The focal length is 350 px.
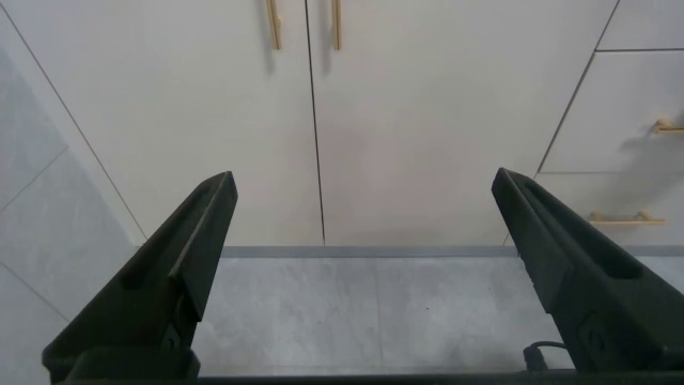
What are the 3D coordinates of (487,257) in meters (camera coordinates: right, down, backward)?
(0.373, 0.149, -0.873)

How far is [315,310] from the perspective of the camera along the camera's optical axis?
77.7 cm

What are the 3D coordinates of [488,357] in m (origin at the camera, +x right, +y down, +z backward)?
(0.301, 0.323, -0.697)

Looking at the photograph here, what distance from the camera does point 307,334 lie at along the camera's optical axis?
29.06 inches

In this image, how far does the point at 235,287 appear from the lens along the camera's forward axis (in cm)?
82.1

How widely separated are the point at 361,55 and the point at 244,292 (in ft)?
1.928

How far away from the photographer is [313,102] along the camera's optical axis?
54.1cm

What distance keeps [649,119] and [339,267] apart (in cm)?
65.6

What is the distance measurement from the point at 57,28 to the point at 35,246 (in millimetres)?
333

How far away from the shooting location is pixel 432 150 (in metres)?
0.599

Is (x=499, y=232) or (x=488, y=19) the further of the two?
(x=499, y=232)

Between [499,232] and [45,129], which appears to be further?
[499,232]

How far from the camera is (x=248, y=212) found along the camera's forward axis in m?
0.710

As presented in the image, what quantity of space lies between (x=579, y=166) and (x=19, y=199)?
91.9cm

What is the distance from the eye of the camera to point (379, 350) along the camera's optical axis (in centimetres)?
71.2

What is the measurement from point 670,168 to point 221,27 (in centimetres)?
78.6

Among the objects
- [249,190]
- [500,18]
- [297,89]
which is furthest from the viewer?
[249,190]

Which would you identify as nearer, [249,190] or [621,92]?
[621,92]

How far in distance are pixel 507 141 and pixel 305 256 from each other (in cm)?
53.1

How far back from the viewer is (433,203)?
0.687 metres

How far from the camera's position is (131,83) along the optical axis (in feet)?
1.709

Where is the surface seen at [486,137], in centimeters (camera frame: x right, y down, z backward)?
(24.5, -10.1, -57.9)

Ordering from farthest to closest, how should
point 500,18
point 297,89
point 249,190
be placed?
point 249,190, point 297,89, point 500,18
